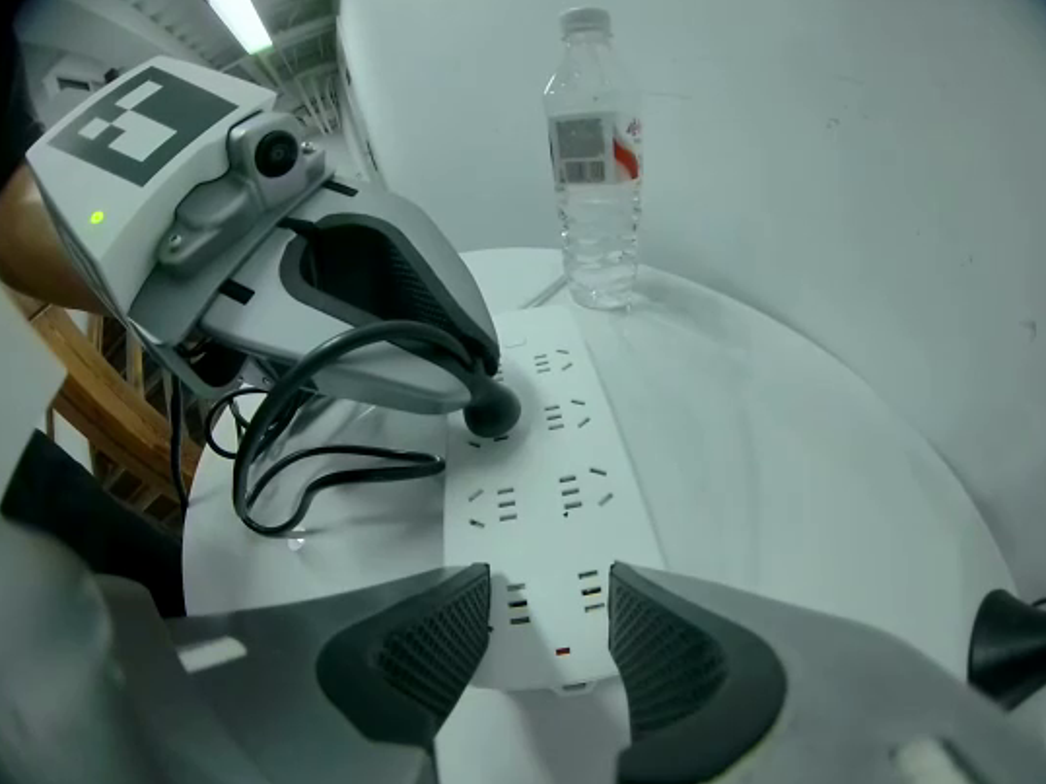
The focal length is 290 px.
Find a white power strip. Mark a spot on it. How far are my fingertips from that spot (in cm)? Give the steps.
Where the fingertips would meet: pixel (534, 562), depth ≈ 10.7 cm
White power strip: pixel (547, 504), depth ≈ 12.6 cm
Ahead = object depth - fingertip depth = 12.6 - 10.7 = 1.9 cm
Right of the fingertips ≈ 0.5 cm
Down from the fingertips ≈ -1.7 cm
Distance = √(ahead² + right² + down²) = √(1.9² + 0.5² + (-1.7)²) = 2.6 cm
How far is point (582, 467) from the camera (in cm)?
13.5
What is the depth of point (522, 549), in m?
0.12
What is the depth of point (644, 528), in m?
0.12
